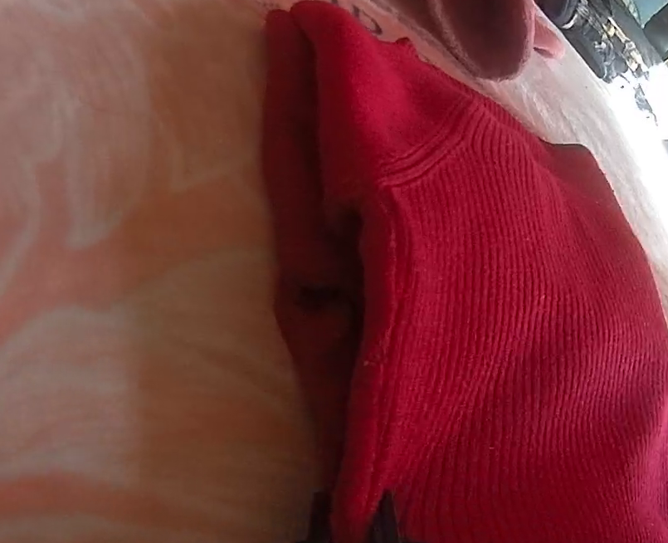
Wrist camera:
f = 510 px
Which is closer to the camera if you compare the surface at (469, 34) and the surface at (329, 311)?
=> the surface at (329, 311)
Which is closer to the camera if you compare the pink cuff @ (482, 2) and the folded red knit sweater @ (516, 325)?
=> the folded red knit sweater
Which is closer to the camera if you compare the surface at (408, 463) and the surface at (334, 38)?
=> the surface at (408, 463)
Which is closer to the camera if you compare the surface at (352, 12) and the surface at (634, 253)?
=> the surface at (634, 253)
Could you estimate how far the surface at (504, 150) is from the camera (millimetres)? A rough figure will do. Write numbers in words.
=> two hundred eight millimetres
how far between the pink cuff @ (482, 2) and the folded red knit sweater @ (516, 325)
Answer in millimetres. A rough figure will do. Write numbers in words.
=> three hundred three millimetres
